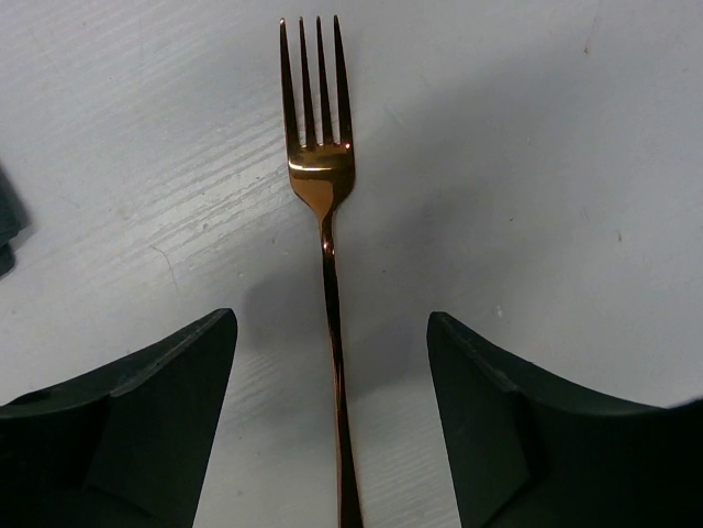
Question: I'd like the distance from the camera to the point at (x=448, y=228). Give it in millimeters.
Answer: The point at (x=448, y=228) appears at a camera distance of 158 millimeters.

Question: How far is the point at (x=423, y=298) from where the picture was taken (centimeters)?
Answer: The point at (x=423, y=298) has a depth from the camera of 16.3 centimeters.

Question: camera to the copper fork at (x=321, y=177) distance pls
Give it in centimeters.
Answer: The distance from the camera to the copper fork at (x=321, y=177) is 15.0 centimeters.

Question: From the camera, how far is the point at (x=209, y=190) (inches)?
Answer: The point at (x=209, y=190) sits 6.0 inches from the camera.

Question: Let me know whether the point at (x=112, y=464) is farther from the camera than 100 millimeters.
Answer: No

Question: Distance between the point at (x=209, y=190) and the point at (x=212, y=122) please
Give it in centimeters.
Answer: In the real scene, the point at (x=209, y=190) and the point at (x=212, y=122) are separated by 2.3 centimeters, point to point.

